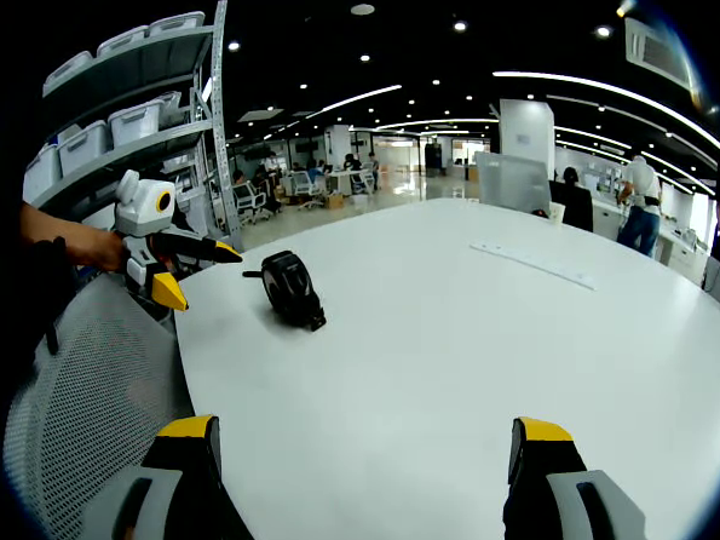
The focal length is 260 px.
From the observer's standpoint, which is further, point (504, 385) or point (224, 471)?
point (504, 385)

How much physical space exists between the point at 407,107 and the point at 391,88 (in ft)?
3.65

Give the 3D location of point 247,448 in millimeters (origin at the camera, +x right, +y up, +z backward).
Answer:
(-96, -145, -160)

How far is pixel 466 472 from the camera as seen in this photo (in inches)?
5.11

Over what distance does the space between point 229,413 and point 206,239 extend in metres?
0.24

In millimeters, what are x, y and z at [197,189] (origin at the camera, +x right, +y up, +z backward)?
(-780, 407, -1021)

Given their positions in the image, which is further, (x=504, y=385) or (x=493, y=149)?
(x=493, y=149)

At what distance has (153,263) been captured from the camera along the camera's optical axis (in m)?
0.20

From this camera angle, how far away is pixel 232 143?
488.4 centimetres

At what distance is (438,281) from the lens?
0.40m

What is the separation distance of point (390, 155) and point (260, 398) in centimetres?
589.3

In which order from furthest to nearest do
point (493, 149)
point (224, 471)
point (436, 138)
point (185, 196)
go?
1. point (436, 138)
2. point (493, 149)
3. point (185, 196)
4. point (224, 471)

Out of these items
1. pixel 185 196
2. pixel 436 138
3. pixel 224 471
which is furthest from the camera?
pixel 436 138

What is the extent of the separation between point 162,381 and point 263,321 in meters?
0.17

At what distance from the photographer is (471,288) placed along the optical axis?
1.200 ft

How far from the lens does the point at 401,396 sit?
206 mm

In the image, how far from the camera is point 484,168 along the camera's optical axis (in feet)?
3.53

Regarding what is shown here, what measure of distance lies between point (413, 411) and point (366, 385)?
0.170ft

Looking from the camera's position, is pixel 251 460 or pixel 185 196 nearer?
pixel 251 460

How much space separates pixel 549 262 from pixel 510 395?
39.0cm

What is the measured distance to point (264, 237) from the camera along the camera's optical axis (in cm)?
342.6

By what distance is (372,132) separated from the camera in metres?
5.38

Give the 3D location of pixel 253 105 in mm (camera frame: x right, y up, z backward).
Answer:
(-2117, 3327, -4049)
